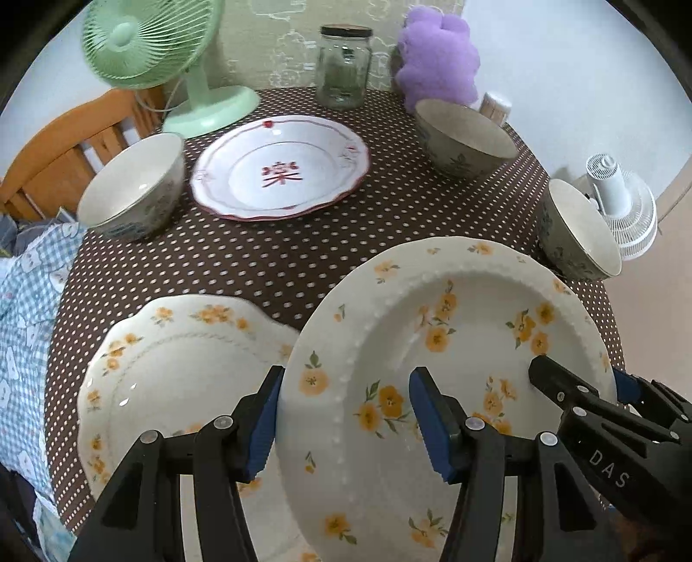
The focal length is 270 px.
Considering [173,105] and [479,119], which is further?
[173,105]

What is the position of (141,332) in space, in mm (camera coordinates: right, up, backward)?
(-143, -22, -141)

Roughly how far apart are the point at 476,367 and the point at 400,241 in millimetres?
129

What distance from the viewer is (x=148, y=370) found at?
14.0cm

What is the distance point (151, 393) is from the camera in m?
0.14

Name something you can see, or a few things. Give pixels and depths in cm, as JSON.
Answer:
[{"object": "brown polka-dot counter", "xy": [268, 255], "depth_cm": 20.6}]

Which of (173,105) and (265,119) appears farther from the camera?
(173,105)

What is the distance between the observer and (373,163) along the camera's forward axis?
0.885 ft

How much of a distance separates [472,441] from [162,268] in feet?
0.82

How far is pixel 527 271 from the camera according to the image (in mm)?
136

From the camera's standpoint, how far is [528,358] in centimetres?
13.4

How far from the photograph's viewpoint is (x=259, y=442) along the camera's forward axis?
75 mm

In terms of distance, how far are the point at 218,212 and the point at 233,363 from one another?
116 millimetres

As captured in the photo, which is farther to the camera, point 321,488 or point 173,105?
point 173,105

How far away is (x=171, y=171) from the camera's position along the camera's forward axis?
158mm

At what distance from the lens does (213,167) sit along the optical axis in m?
0.22

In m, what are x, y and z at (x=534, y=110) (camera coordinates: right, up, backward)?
(0.418, 0.427, -0.368)

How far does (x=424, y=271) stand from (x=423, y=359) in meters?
0.04
